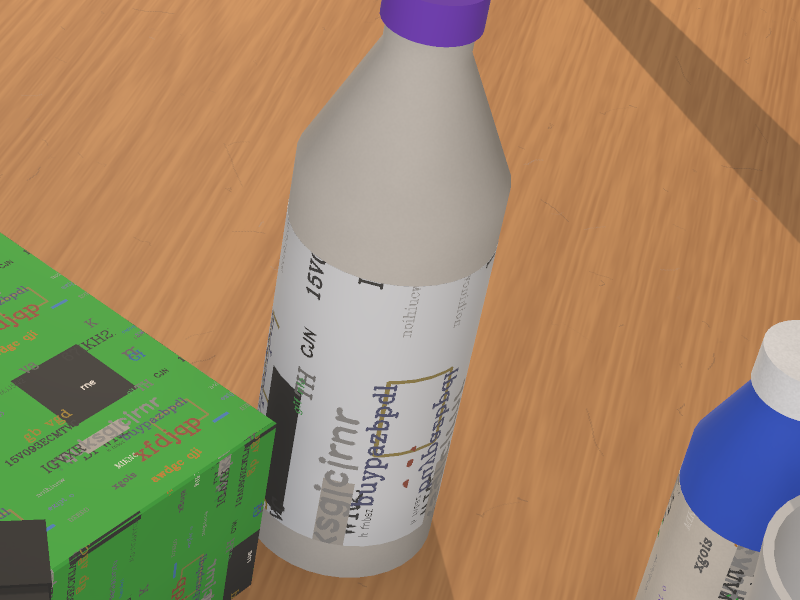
What distance is the bottle located at x=381, y=294 from the camera at, in cm?
The camera sees the bottle located at x=381, y=294 at a depth of 54 cm.
How much more remote from the camera is pixel x=504, y=106 than pixel x=38, y=265, in cm?
Along the optical axis, pixel x=504, y=106 is offset behind pixel x=38, y=265 by 26 cm.
Do you think pixel x=226, y=540 or pixel x=720, y=390 is closer to the camera?
Of pixel x=226, y=540 and pixel x=720, y=390, nearest the camera position is pixel x=226, y=540.
For this image, is the camera closer to pixel x=782, y=59 or not, when compared with pixel x=684, y=519?
no
I want to know how far pixel x=784, y=537 is from the camera. I need it in cm.
The estimated depth of pixel x=784, y=537 from the camera is 51 cm.
